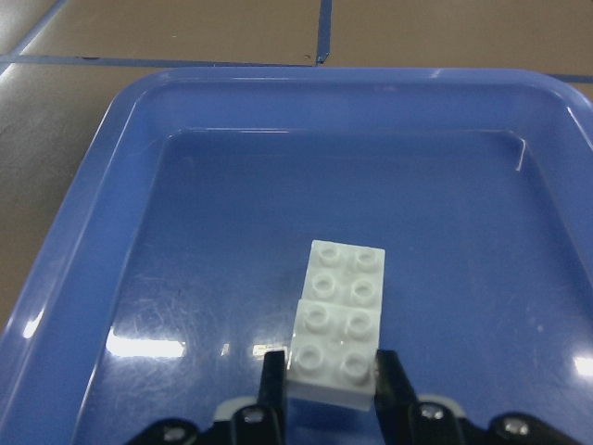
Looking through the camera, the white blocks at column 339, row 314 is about 6.5 inches away.
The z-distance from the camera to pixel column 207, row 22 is 14.3 inches.
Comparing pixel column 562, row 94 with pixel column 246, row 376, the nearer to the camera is pixel column 246, row 376.
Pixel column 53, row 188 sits 9.6 inches from the camera.
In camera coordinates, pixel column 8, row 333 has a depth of 6.1 inches.
